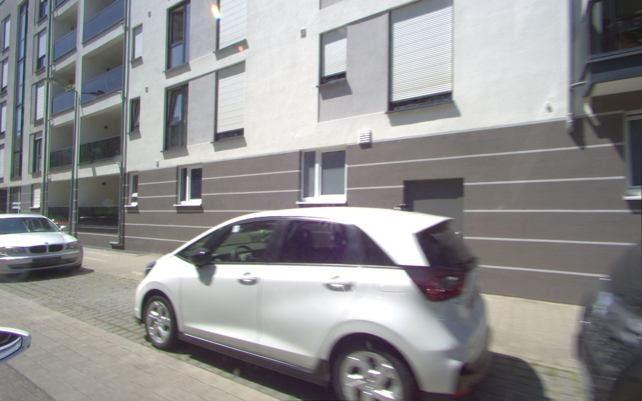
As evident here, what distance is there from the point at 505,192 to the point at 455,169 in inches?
38.8

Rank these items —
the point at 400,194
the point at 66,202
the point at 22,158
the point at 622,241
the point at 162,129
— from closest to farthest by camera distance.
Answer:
1. the point at 622,241
2. the point at 400,194
3. the point at 162,129
4. the point at 66,202
5. the point at 22,158

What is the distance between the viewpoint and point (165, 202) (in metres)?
11.8

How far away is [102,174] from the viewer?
14.6 meters

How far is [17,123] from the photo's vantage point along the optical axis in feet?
69.7

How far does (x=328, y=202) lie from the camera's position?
26.9ft

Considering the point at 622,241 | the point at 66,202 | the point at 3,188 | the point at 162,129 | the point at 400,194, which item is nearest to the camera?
the point at 622,241

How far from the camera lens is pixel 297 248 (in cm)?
308

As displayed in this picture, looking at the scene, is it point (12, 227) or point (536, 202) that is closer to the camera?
point (536, 202)

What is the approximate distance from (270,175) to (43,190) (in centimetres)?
1661

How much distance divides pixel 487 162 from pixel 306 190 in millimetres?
4340

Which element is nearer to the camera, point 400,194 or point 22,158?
point 400,194

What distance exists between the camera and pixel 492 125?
6.20 metres

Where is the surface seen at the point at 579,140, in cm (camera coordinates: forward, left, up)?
(546, -430, 107)

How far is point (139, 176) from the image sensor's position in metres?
12.7

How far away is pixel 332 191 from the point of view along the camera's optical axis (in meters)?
8.21

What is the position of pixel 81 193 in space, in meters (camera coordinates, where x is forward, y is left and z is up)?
(15.77, 11.52, 0.60)

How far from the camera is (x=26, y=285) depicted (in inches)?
263

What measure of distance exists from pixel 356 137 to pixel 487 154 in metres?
2.82

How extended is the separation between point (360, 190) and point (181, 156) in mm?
7037

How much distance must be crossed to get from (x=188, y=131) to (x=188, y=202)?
7.64 ft

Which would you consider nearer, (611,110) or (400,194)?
(611,110)

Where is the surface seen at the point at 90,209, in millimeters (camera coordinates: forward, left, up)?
(16041, 11272, -119)
